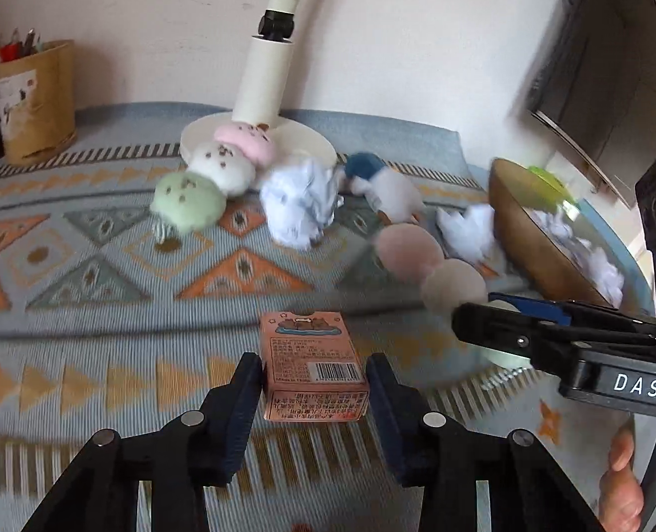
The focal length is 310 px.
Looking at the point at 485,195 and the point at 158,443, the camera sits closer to the point at 158,443.
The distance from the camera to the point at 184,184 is 0.178 m.
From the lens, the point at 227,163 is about 0.196 m away.
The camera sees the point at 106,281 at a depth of 0.147 m.
